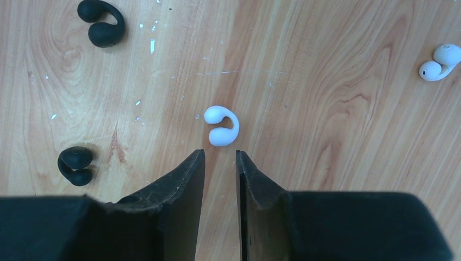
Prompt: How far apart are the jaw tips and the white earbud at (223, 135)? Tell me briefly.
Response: About 2 cm.

